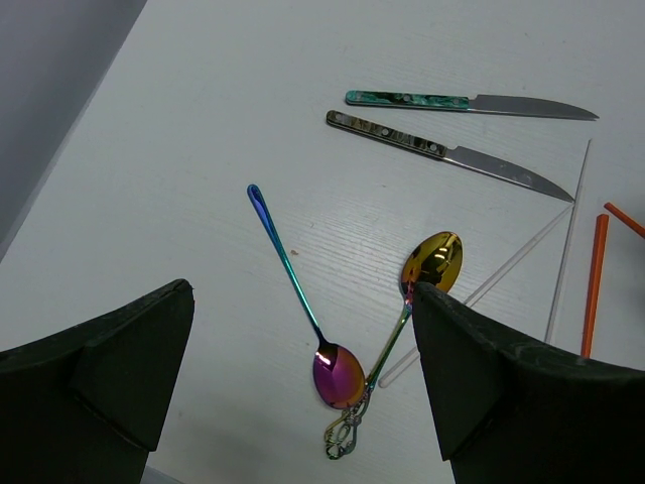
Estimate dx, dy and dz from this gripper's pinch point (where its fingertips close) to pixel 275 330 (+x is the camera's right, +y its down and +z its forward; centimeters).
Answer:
(-2.8, 5.5, 18.8)

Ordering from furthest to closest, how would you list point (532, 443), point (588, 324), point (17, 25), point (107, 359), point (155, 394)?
point (17, 25) → point (588, 324) → point (155, 394) → point (107, 359) → point (532, 443)

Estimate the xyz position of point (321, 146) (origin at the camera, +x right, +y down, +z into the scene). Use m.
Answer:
(0.007, -0.093, 0.372)

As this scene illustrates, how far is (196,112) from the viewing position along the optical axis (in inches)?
15.19

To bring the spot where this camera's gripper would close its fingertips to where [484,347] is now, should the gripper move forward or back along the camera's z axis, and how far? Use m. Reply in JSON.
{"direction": "back", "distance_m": 0.064}

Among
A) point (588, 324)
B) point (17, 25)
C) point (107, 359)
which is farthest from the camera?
point (17, 25)

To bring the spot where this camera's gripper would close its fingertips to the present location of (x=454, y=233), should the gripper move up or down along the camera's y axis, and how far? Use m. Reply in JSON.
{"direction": "up", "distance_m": 0.027}

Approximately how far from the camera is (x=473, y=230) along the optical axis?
1.144 ft

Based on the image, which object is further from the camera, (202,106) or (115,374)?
(202,106)

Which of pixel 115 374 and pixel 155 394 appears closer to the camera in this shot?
pixel 115 374

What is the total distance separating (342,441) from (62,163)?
1.189ft

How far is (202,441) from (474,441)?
28.8 cm

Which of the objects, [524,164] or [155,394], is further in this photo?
[524,164]

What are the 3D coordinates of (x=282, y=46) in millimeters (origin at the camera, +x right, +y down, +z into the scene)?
(-32, -201, 397)

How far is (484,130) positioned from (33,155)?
0.446m

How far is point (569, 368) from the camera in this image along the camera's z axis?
67mm

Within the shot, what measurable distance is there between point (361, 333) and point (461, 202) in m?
0.147

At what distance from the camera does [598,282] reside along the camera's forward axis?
1.093 feet

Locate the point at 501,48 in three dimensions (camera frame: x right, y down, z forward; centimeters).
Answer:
(18.4, -19.4, 38.5)

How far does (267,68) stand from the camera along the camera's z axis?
0.392m

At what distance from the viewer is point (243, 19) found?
40.6 cm

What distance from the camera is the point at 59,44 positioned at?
39.0cm

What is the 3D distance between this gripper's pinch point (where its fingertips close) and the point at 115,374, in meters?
0.071

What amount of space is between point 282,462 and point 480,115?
35.3 cm

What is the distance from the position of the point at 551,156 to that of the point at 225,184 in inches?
11.89

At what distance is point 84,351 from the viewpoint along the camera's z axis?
82 millimetres

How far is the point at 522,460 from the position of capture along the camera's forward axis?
2.81 inches
